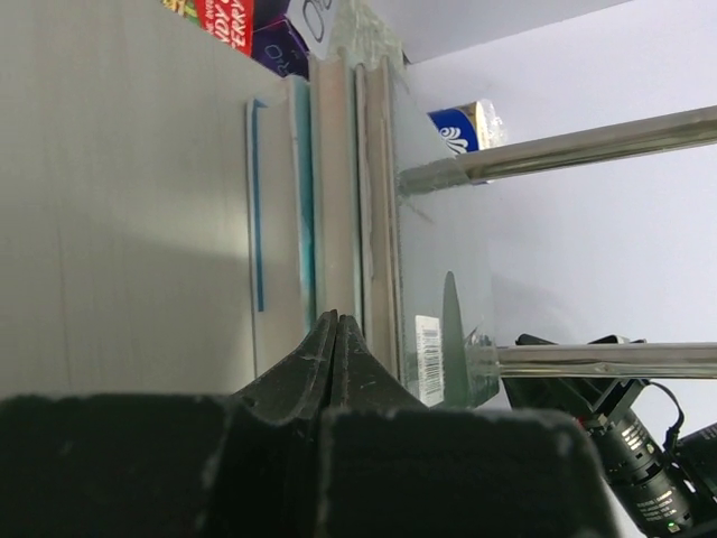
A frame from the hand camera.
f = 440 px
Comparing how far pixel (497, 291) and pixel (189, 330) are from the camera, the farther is pixel (497, 291).
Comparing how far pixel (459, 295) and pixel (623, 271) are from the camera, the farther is pixel (623, 271).
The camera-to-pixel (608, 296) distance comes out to 590 millimeters.
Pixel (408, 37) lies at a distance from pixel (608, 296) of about 447 millimeters.
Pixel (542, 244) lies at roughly 616 millimeters from the camera.
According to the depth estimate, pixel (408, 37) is 601 millimeters from the camera.
